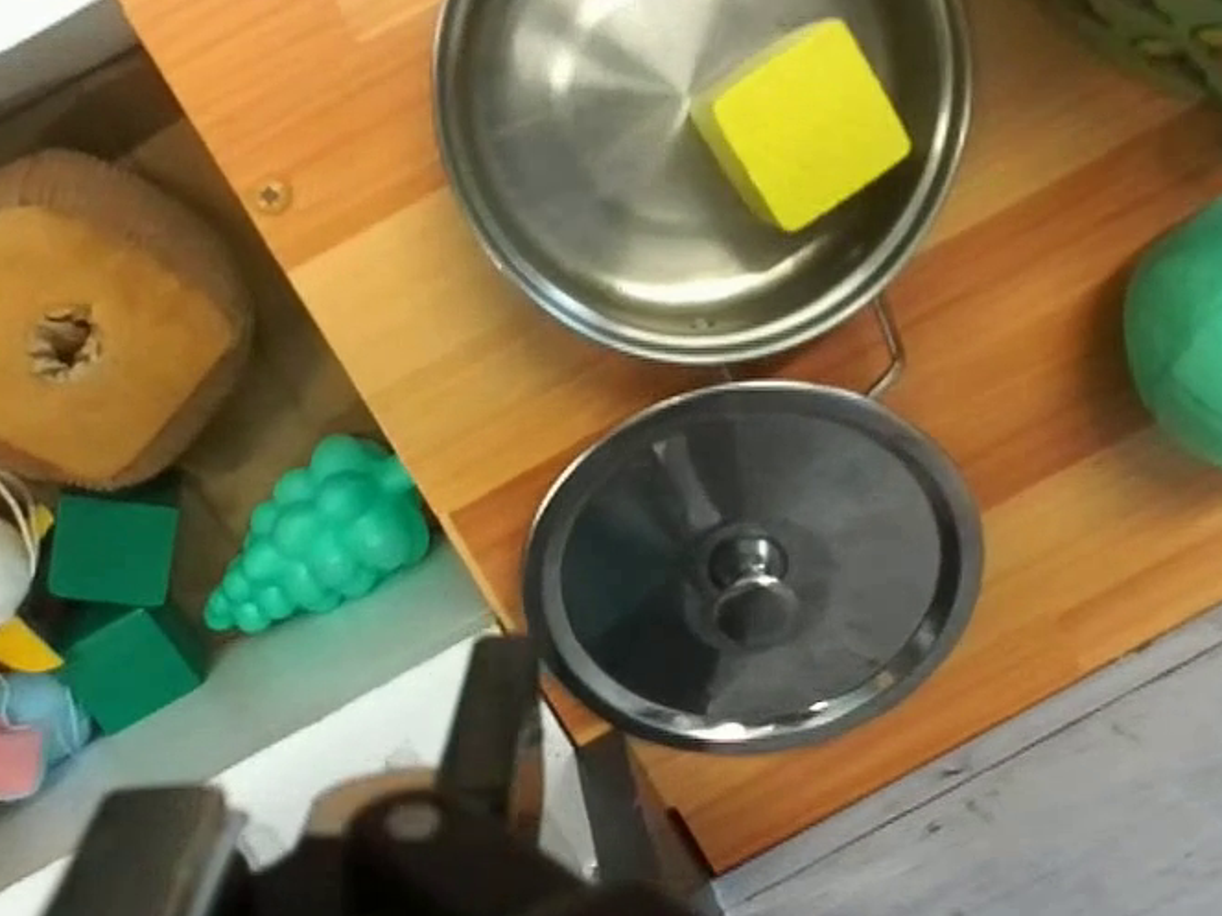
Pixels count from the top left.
1. I'd like the distance from the camera to the lid @ (752, 564). (in mm)
Around 293 mm.
2. How far into the scene is the wooden counter @ (1081, 594), counting from the camera? (in mm)
317 mm, roughly.
3. will need to grip the yellow block @ (806, 126), how wide is it
(in mm)
Close to 32 mm.
4. Tell me the distance between the yellow block @ (806, 126) and the small steel pan @ (601, 229). (in mm)
roughly 47 mm
5. distance from camera to the small steel pan @ (601, 229)? (in mm)
About 273 mm from the camera.
